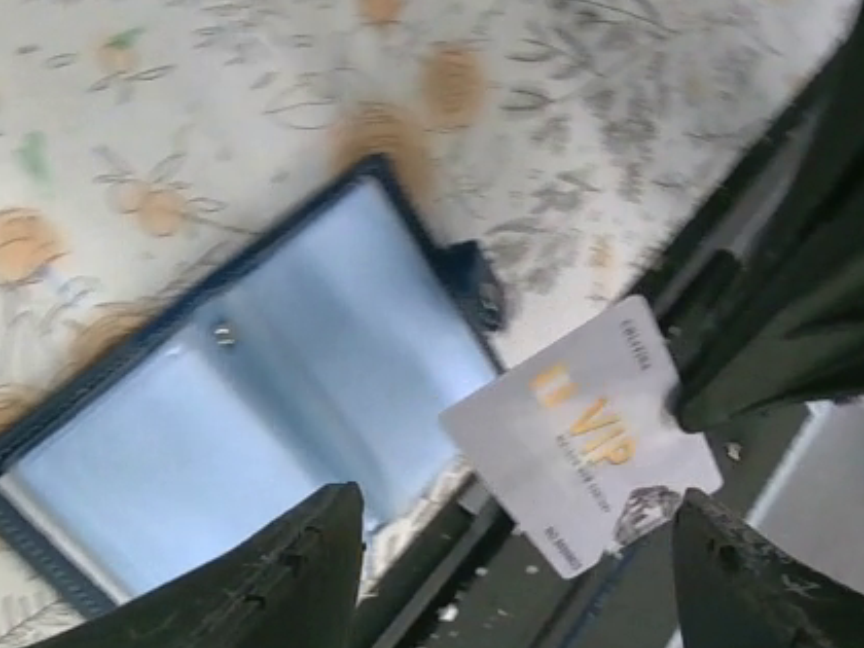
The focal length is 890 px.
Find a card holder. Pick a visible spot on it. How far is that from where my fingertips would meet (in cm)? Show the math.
Where the fingertips would meet: at (511, 504), depth ~ 14.9 cm
Card holder: at (280, 387), depth ~ 26.6 cm
Ahead = object depth - fingertip depth = 26.6 - 14.9 = 11.7 cm
Right of the fingertips ~ -7.1 cm
Down from the fingertips ~ -2.0 cm
Total distance = sqrt(ahead**2 + right**2 + down**2) = sqrt(11.7**2 + (-7.1)**2 + (-2.0)**2) = 13.8 cm
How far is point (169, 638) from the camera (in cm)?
8.1
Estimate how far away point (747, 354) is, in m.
0.210
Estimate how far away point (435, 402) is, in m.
0.303
